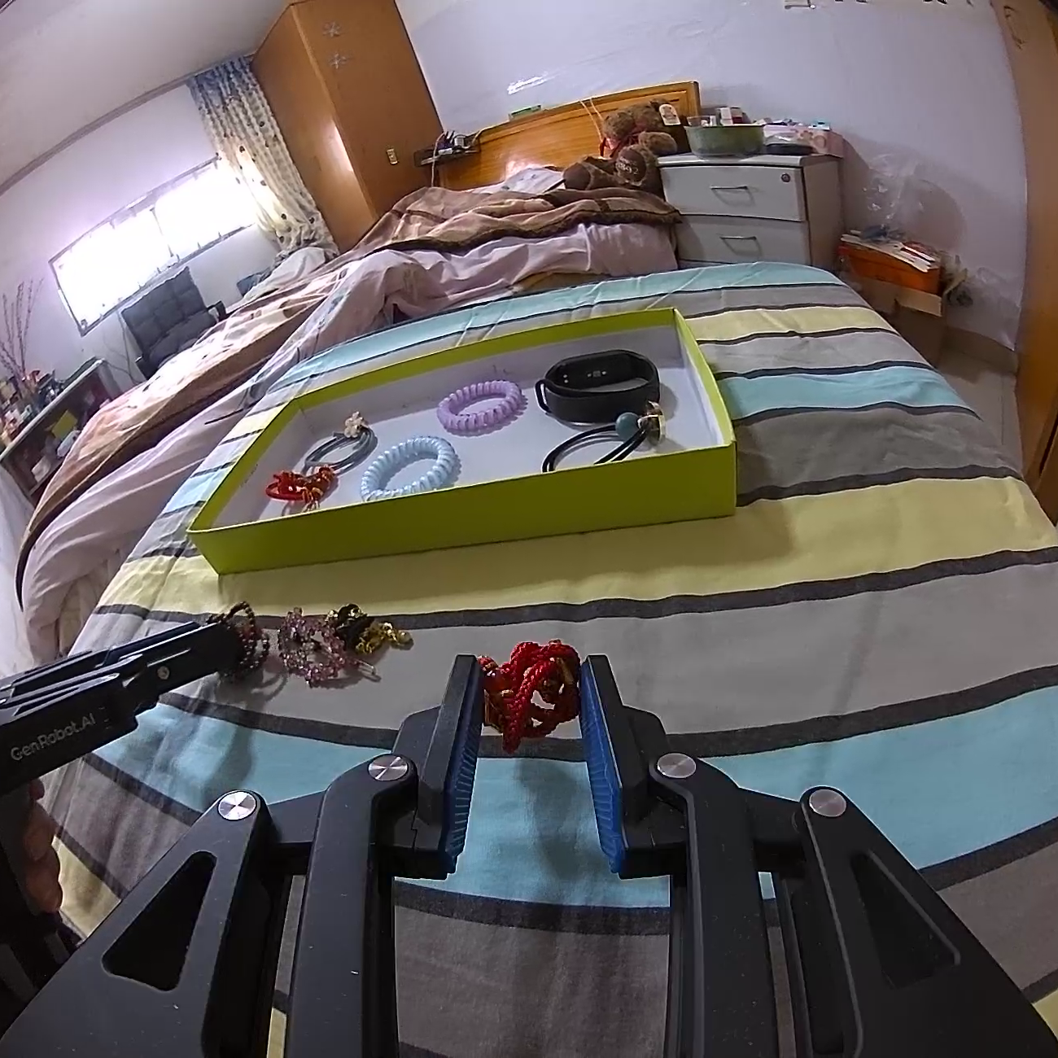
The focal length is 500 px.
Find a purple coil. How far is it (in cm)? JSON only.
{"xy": [455, 420], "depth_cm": 27.7}
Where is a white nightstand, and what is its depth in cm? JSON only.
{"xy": [767, 207], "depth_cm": 89.1}
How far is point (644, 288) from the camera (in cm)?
38.4
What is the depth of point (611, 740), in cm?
8.6
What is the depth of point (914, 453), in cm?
17.5
